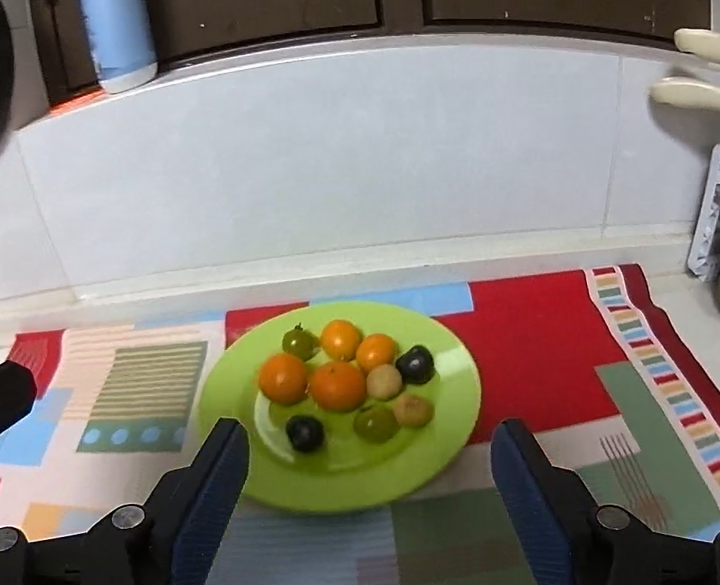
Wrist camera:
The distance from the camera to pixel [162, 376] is 15.7 inches.
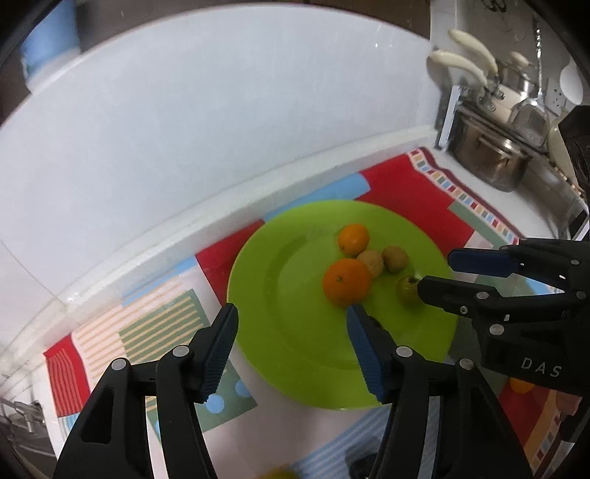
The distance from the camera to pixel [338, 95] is 8.5 inches.
